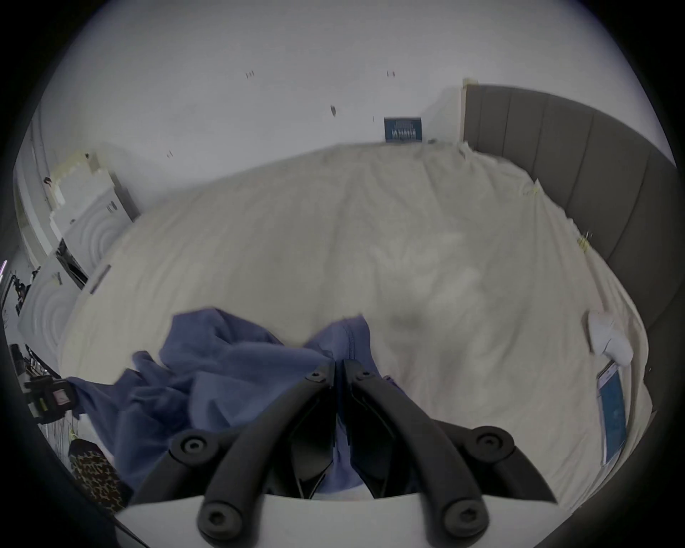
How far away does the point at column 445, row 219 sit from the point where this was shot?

313 millimetres.

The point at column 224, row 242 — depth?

382 millimetres.

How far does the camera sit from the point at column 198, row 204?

610 millimetres.

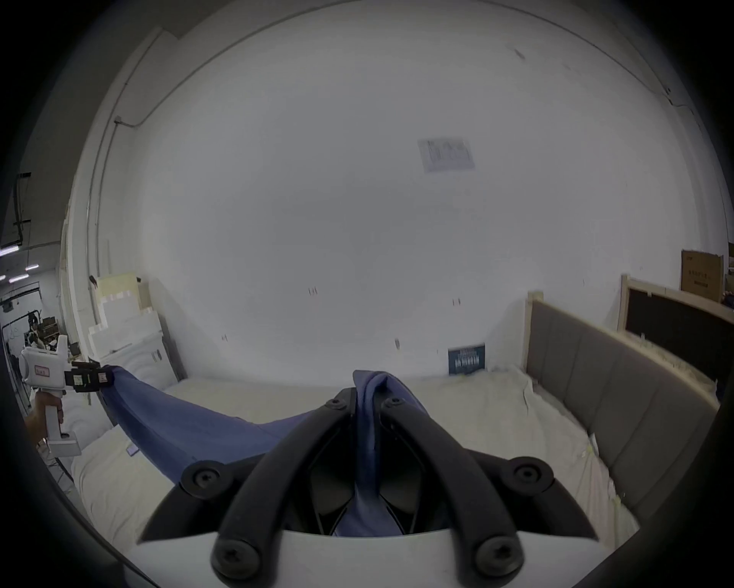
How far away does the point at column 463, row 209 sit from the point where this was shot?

809 millimetres.

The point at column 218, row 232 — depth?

977 millimetres.

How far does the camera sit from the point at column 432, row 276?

877 millimetres.

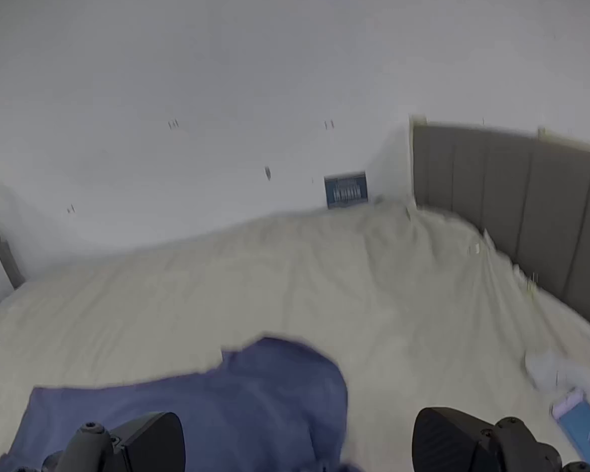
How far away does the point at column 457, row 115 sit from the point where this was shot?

1104 millimetres.

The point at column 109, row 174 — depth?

1103 millimetres.

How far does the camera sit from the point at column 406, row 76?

1044 millimetres.

